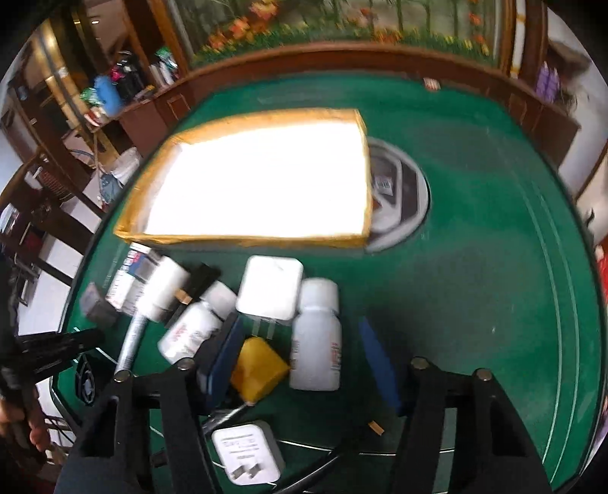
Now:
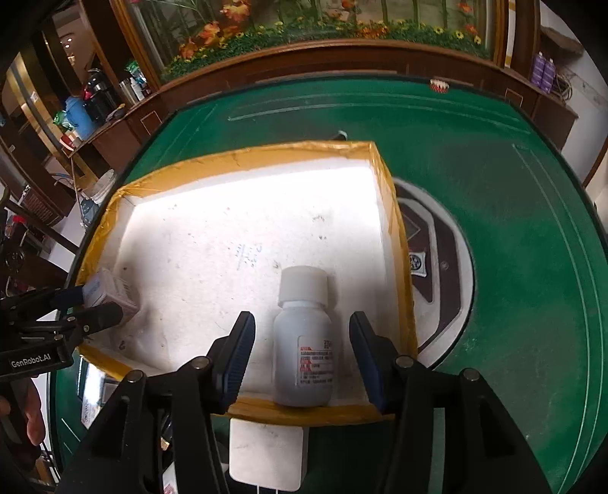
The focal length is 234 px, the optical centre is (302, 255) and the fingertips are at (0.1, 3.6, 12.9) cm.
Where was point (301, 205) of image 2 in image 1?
[307, 148]
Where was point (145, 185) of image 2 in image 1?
[197, 135]
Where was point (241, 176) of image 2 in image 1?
[269, 130]
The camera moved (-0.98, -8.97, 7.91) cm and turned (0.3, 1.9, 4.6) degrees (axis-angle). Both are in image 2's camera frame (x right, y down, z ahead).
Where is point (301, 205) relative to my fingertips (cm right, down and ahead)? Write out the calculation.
Same point in image 1: (307, 148)
Lens distortion: too large to triangulate
Depth by eye: about 18.7 cm
Right of the camera = (x - centre x) * depth / focal length = (301 - 302) * 18.7 / 234 = -0.1 cm
Down from the camera = (y - centre y) * depth / focal length = (205 - 255) * 18.7 / 234 = -4.0 cm
Offset = (right, down, depth) - fingertips = (-0.1, -4.0, 18.7) - (0.1, 3.6, 12.9) = (-0.2, -7.6, 5.8) cm
Would the fingertips close on that exact spot? no
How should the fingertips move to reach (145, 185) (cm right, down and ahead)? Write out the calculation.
Same point in image 1: (197, 135)
Lens distortion: too large to triangulate
Depth by eye: about 20.9 cm
Right of the camera: about -17.5 cm
Down from the camera: about -7.8 cm
Offset = (right, down, depth) - fingertips = (-17.5, -7.8, 20.9) - (0.1, 3.6, 12.9) = (-17.6, -11.4, 8.0) cm
Would the fingertips close on that exact spot? no
